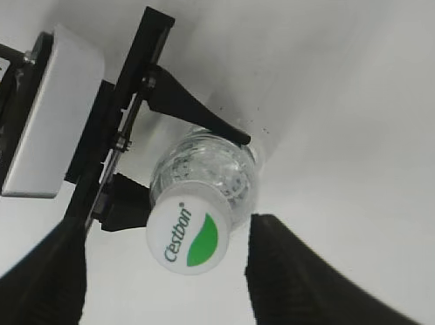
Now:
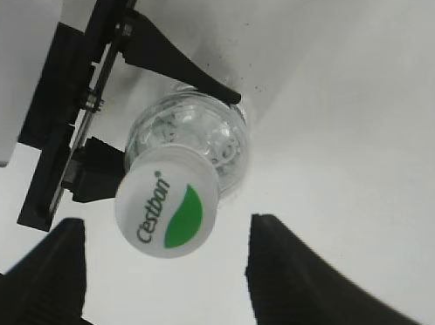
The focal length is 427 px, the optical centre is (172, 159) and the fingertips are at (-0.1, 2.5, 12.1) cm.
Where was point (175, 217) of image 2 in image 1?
[195, 240]
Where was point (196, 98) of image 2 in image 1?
[211, 140]
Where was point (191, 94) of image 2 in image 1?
[206, 137]
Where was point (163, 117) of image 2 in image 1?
[183, 157]
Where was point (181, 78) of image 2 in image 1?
[196, 122]
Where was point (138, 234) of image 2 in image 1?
[165, 255]
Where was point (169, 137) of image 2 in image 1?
[188, 174]
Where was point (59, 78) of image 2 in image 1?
[94, 123]
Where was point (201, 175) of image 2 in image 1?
[217, 206]
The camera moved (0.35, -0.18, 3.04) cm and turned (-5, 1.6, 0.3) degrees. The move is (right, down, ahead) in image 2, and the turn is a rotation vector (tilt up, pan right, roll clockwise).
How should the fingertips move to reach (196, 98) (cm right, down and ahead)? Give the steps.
In image 1: (211, 140)
Lens distortion: small
Corrected for the turn = (211, 140) rotated by (5, -1.6, -0.3) degrees = (199, 102)
Shift in y = 102 − 98 = 4 px, too small to triangulate
Depth ≈ 20.0 cm
Right of the camera = (x − centre x) × depth / focal length = (196 − 172) × 20.0 / 427 = 1.1 cm
Down from the camera = (y − centre y) × depth / focal length = (98 − 159) × 20.0 / 427 = -2.9 cm
From the fingertips = (right, down, depth) − fingertips = (1.1, -2.9, 20.0) − (-0.1, 2.5, 12.1) = (1.2, -5.4, 7.9) cm
Between the fingers? no
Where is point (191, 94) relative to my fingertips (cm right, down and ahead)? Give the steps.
In image 1: (206, 137)
Lens distortion: small
Corrected for the turn = (206, 137) rotated by (5, -1.6, -0.3) degrees = (194, 99)
Shift in y = 99 − 94 = 5 px, too small to triangulate
Depth ≈ 20.5 cm
Right of the camera = (x − centre x) × depth / focal length = (191 − 172) × 20.5 / 427 = 0.9 cm
Down from the camera = (y − centre y) × depth / focal length = (94 − 159) × 20.5 / 427 = -3.1 cm
From the fingertips = (right, down, depth) − fingertips = (0.9, -3.1, 20.5) − (-0.1, 2.5, 12.1) = (1.0, -5.6, 8.4) cm
Between the fingers? no
